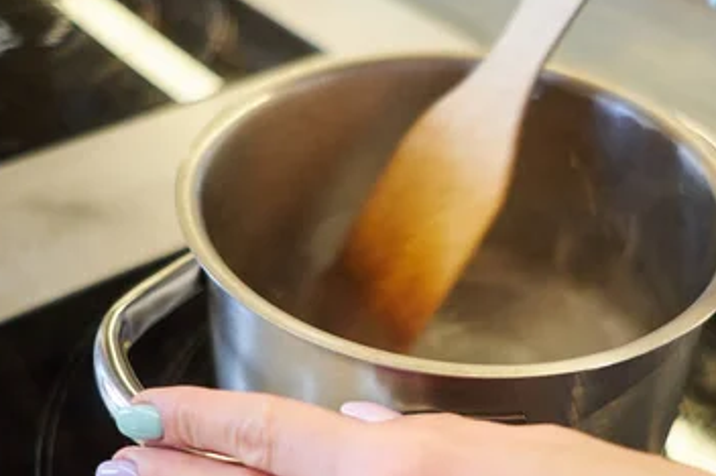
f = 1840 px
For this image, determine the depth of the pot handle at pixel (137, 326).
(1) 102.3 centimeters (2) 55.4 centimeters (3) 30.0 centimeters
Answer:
2
